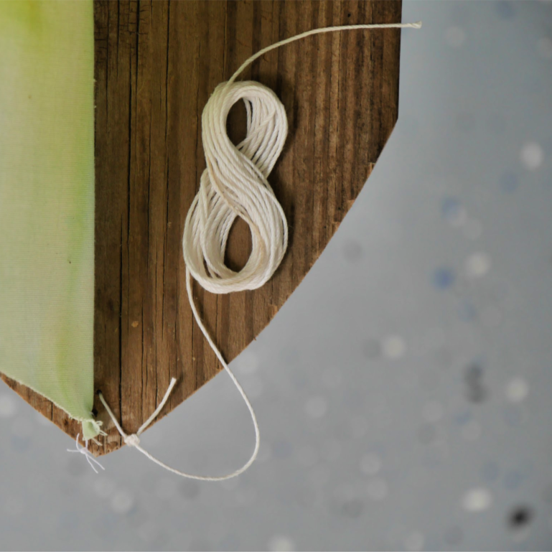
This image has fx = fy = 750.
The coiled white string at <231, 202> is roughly 3.9 cm across.
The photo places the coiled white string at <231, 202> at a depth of 30.7 cm.
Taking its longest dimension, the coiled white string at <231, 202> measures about 18.0 cm.
